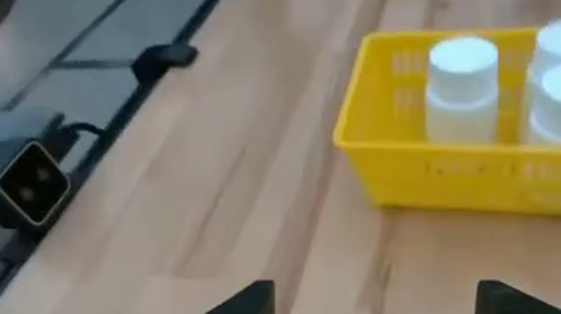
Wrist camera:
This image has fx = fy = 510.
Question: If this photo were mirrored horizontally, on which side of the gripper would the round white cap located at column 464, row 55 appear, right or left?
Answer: left

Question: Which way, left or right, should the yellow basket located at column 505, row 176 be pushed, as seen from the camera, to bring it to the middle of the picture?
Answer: left

